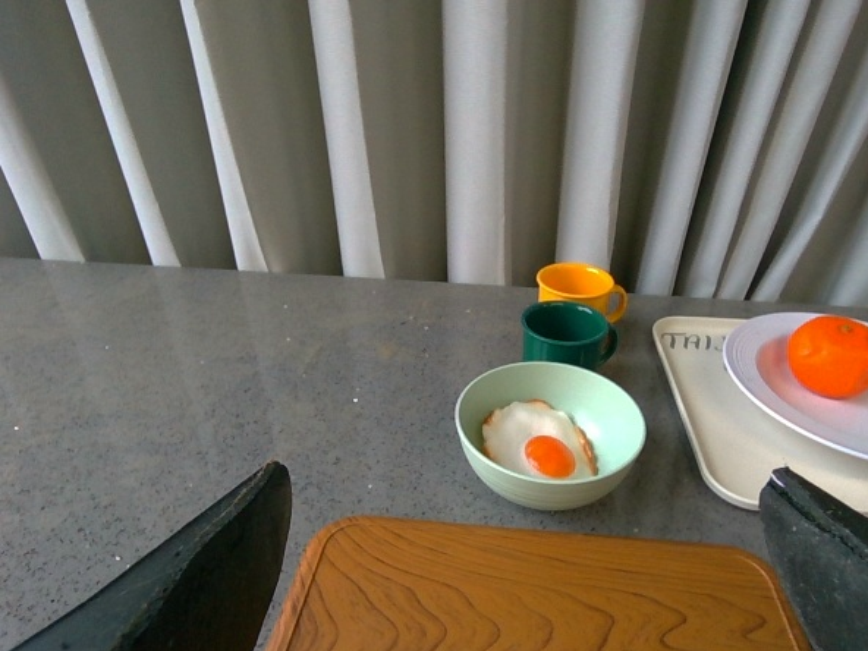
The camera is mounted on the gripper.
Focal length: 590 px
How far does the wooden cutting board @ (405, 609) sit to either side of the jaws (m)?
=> I'd say 0.044 meters to the left.
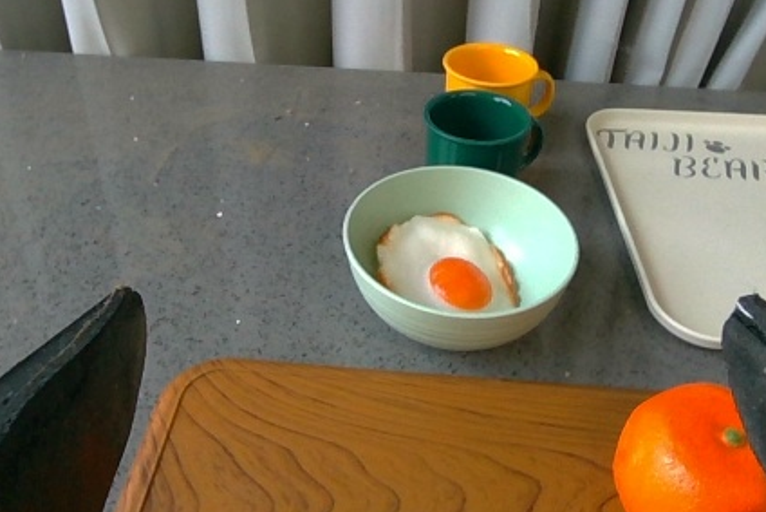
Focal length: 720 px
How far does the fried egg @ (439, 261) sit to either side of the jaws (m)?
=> I'd say 0.037 meters to the right.
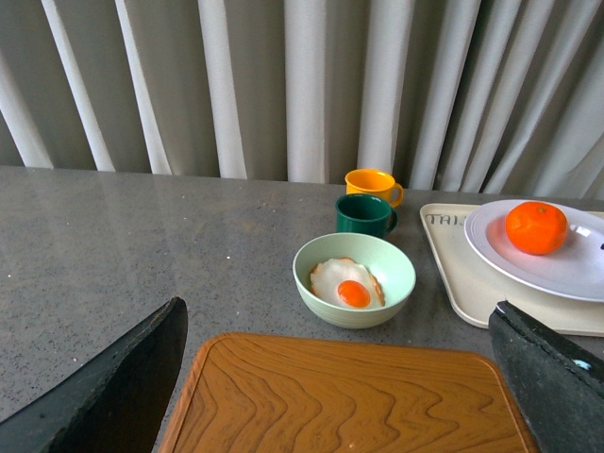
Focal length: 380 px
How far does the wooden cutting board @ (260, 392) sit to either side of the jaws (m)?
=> I'd say 0.044 meters to the left.
